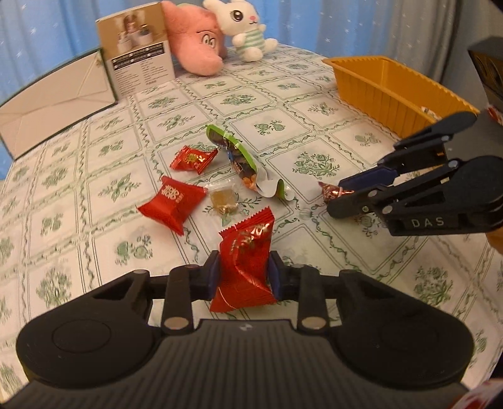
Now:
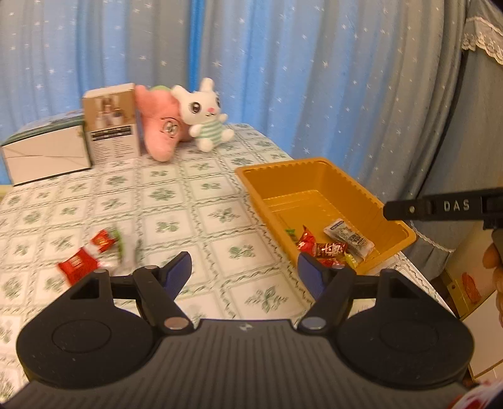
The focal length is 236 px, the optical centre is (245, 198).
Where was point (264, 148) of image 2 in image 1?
[309, 56]
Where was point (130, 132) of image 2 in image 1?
[163, 50]
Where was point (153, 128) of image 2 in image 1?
[189, 42]
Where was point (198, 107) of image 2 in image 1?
[240, 15]
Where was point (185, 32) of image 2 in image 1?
out of view
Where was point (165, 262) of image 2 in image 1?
[297, 162]
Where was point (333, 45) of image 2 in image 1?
out of view
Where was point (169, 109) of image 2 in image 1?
[204, 22]
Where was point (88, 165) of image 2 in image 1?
[113, 100]
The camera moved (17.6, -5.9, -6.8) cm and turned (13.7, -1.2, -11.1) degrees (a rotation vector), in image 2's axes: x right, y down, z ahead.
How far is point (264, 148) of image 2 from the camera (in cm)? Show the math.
Same point in image 1: (309, 56)
Lens distortion: too large to triangulate
Depth by eye ≈ 63.6 cm
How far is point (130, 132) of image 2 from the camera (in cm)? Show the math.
Same point in image 1: (163, 50)
Lens distortion: too large to triangulate
Depth by eye ≈ 51.5 cm
